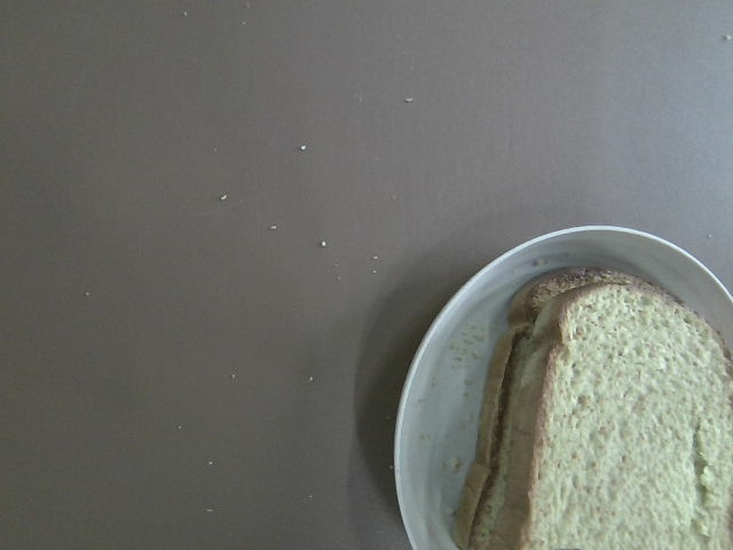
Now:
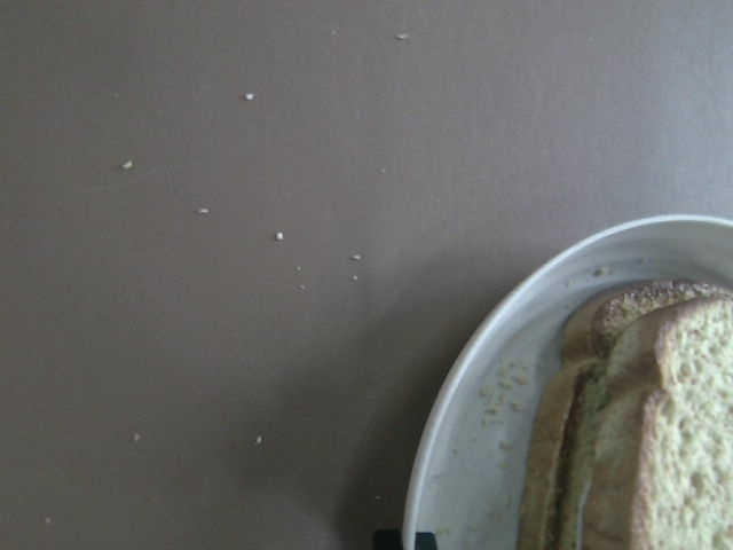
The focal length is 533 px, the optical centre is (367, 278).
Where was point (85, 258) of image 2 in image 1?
[198, 259]
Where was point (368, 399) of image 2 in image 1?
[382, 352]
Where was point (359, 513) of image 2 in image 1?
[375, 426]
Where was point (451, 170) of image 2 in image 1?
[442, 195]
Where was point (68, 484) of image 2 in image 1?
[191, 403]
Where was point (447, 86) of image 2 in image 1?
[440, 135]
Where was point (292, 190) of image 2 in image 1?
[332, 212]
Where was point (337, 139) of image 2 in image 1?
[362, 175]
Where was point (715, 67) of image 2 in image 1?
[644, 111]
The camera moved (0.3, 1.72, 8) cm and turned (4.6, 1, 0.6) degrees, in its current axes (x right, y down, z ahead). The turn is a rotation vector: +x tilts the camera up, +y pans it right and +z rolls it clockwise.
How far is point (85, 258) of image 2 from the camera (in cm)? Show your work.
Match in image 1: (198, 259)
Lens distortion: small
With the camera's turn undone = (198, 259) rotated by (-4.6, -1, -0.6) degrees = (188, 304)
Shift in x = 188 - 85 = 103 px
Pixels from centre = 188 - 367 = -179 px
Depth = (focal length * move right - pixels from centre * move ahead) / shift = (533 * 0.3 - (-179) * 8) / 103 = (159.9 - (-1432)) / 103 = 1591.9 / 103 = 15.5 cm
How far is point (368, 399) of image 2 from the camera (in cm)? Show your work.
Match in image 1: (382, 352)
Lens distortion: small
With the camera's turn undone = (382, 352) rotated by (-4.6, -1, -0.6) degrees = (374, 396)
Shift in x = 374 - 368 = 6 px, too small to triangulate
Depth by eye: about 16.8 cm
